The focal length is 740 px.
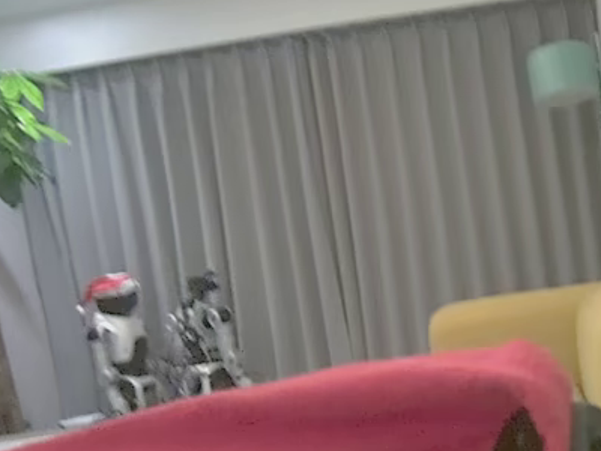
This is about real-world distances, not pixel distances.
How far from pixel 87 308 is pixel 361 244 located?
133.4cm

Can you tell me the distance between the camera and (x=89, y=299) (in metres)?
4.043

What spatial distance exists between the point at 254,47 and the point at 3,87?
3.707ft

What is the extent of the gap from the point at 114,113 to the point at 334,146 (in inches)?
44.47

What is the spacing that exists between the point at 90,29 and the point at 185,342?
1692mm

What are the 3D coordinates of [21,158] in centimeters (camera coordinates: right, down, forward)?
(-109.7, -24.3, 366.6)

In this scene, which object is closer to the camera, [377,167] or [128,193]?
[377,167]

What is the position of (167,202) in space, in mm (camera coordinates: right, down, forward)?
(-641, -96, 4282)

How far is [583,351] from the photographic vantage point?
2146 millimetres

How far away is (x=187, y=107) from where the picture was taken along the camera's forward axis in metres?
4.293

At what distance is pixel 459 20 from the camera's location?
3922mm

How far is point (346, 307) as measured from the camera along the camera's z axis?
12.988 ft

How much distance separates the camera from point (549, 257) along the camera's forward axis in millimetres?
3661

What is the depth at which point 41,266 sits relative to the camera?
4459 mm

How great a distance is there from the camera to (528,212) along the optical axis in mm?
3713

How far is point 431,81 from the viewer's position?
393.1 centimetres

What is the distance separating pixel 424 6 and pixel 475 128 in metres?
0.629

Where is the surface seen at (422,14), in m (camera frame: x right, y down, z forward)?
(0.608, -1.041, 3.916)

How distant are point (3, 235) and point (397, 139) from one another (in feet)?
6.508
